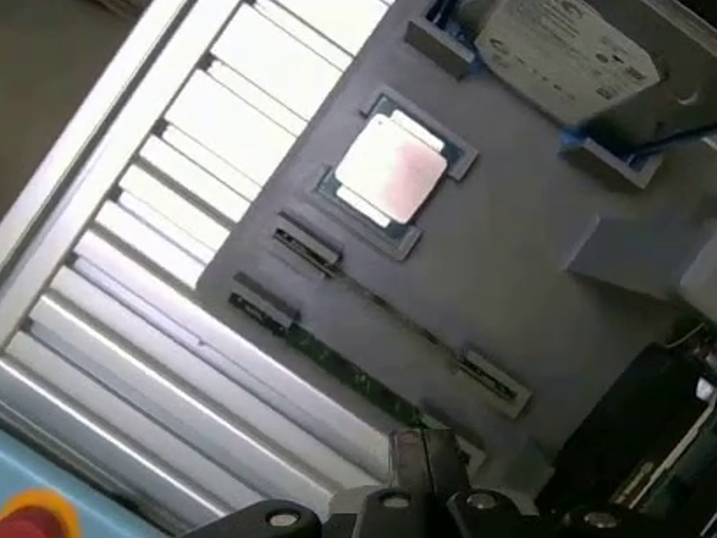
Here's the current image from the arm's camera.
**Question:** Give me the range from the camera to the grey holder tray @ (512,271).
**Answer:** About 33.7cm

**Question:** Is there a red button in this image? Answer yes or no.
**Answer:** Yes

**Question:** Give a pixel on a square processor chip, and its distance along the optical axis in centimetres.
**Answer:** (392,169), 32.1cm

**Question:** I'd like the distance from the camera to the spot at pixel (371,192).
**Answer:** About 32.2cm

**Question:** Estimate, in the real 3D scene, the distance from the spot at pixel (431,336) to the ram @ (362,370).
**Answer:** About 3.8cm

